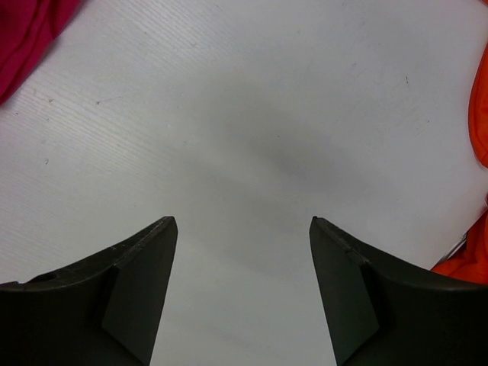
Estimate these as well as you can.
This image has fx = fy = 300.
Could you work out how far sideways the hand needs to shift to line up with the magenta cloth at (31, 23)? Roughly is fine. left 15 cm
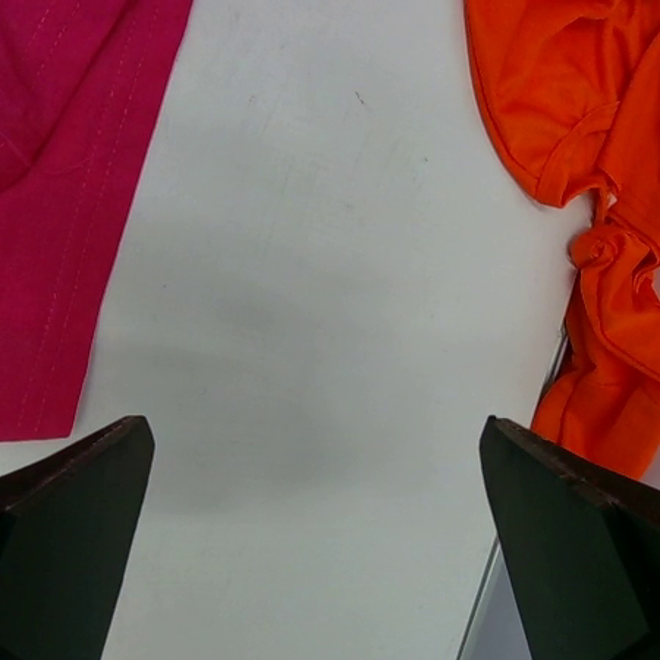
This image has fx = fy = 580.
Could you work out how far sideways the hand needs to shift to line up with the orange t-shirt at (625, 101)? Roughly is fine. right 18 cm
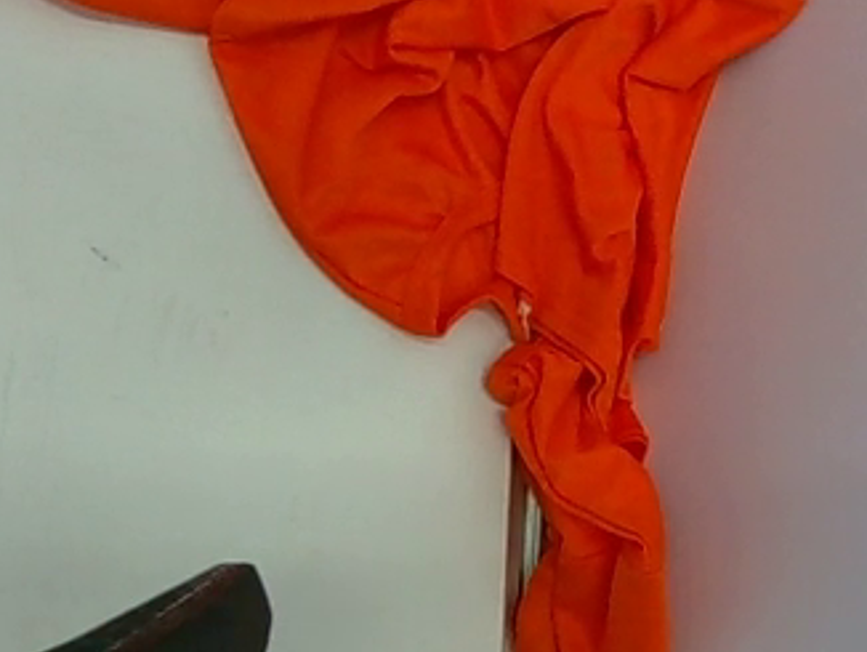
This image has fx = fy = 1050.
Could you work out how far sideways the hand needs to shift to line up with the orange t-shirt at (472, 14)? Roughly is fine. left 4 cm
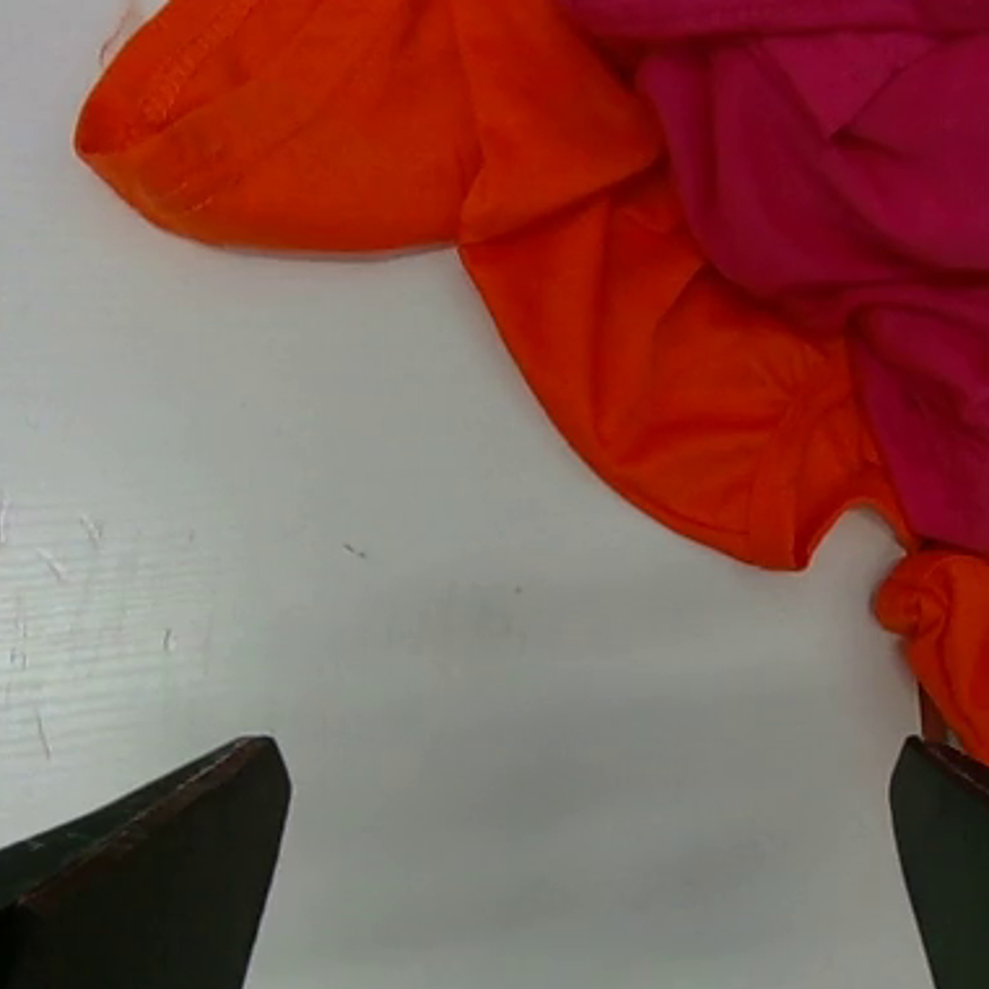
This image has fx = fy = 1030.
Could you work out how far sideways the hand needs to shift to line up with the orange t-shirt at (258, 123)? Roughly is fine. left 8 cm
